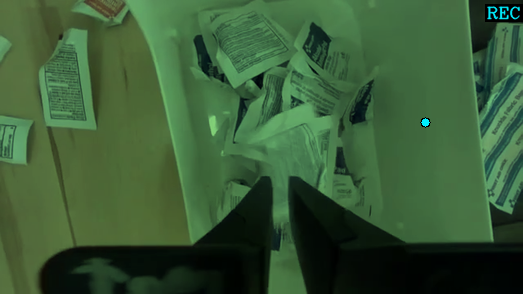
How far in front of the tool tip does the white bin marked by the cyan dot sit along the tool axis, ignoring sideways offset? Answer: 42 millimeters.
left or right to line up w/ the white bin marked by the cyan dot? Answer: Right.
